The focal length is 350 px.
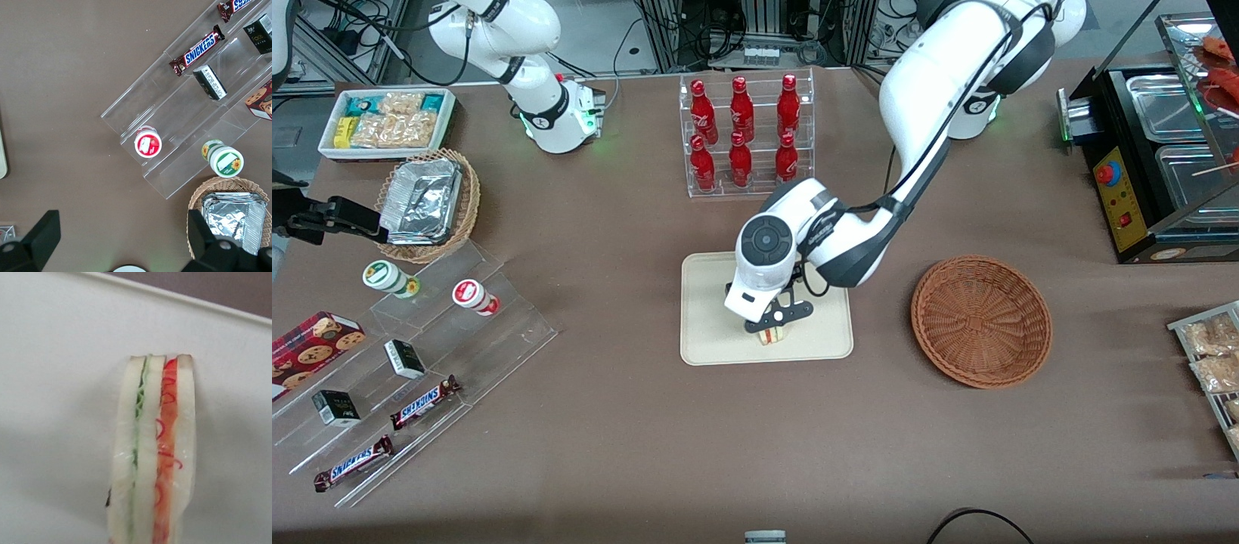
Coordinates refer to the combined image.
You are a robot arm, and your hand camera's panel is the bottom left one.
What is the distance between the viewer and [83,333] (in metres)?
0.26

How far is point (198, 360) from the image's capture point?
25.5 cm

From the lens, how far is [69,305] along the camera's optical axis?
25.6cm

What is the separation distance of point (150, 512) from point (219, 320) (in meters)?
0.14

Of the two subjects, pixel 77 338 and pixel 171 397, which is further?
pixel 77 338

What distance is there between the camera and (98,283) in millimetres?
251

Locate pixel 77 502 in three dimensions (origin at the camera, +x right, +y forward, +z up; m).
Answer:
(-0.048, 0.289, -0.080)

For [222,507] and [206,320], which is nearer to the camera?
[206,320]

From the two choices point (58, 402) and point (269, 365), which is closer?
point (269, 365)

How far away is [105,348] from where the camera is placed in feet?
0.85

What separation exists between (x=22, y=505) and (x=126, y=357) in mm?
151

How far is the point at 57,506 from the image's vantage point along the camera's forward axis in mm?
291

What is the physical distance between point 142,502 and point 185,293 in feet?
0.48

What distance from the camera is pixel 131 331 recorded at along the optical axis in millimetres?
255

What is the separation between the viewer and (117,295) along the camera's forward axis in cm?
25.1

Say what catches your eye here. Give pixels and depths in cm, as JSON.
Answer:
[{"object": "sandwich", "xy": [152, 462], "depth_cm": 20.1}, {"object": "tray", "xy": [8, 398], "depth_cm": 27.5}]

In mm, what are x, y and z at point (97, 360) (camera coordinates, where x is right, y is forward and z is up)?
(-28, 262, 34)

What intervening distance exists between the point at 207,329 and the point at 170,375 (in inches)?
1.79
